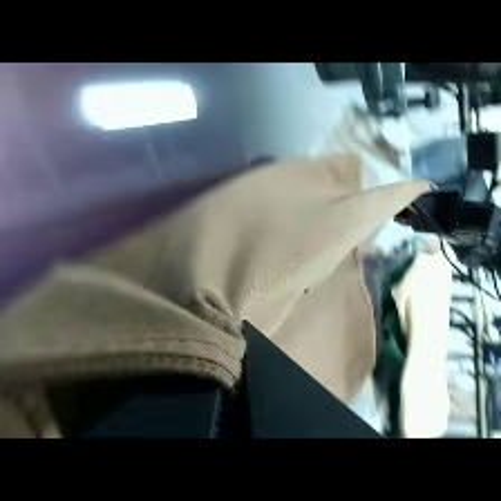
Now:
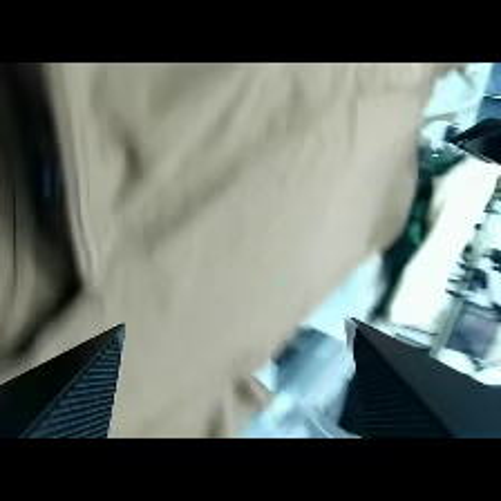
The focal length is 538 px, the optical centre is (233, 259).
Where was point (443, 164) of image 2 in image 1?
[398, 271]
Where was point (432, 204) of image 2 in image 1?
[401, 314]
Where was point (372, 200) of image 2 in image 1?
[334, 336]
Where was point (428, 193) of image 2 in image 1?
[393, 303]
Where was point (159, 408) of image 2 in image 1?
out of view
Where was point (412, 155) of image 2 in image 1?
[361, 279]
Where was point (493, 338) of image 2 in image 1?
out of view
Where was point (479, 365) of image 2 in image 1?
out of view
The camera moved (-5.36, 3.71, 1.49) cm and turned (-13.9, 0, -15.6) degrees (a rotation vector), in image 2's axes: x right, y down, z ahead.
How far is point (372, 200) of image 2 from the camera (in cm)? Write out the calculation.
In image 1: (334, 336)
Lens distortion: small
Corrected for the turn = (334, 336) rotated by (13.9, 0, 15.6) degrees = (326, 230)
Disparity in x = 326 − 372 = -46 px
Pixels from centre = 326 − 233 = 93 px
Depth = (focal length × move right − pixels from centre × move ahead) ÷ disparity = (538 × (-5.36) − 93 × 1.49) ÷ (-46) = (-2883.68 − 138.57) ÷ (-46) = -3022.25 ÷ (-46) = 65.7 cm
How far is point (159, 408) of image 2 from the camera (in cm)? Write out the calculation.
In image 1: out of view, so can't triangulate
Estimated depth ≈ 38.1 cm
